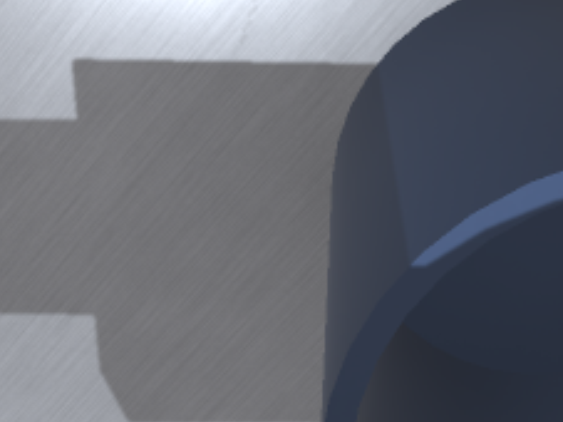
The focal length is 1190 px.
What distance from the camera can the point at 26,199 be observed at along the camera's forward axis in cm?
19.1

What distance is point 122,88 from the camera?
7.23 inches

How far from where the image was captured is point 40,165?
0.19 meters

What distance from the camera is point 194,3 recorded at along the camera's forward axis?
178 mm
